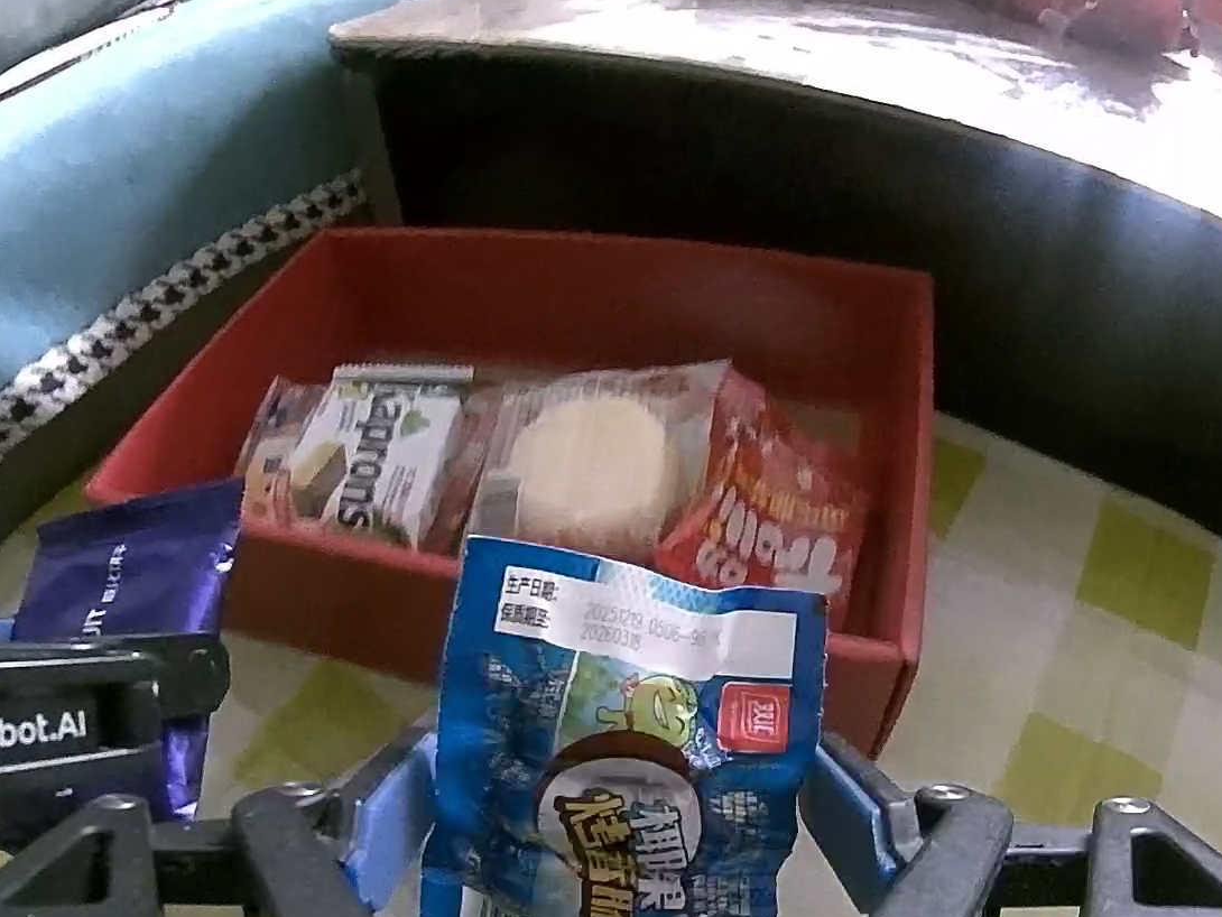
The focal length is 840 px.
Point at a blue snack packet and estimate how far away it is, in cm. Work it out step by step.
Location: (630, 723)
Opposite edges: (437, 744), (795, 806)
Span in the image = sqrt((795 - 437)**2 + (806 - 744)**2) = 363 px
True span ~ 5.6 cm
Depth = focal length * true span / span in the image = 840 * 5.6 / 363 = 13.0 cm
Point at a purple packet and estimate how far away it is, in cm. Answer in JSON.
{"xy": [145, 566], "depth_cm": 18.9}
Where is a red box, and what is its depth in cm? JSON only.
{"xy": [830, 333], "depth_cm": 33.2}
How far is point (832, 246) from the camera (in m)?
0.328
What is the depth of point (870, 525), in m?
0.291
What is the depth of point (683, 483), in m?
0.262
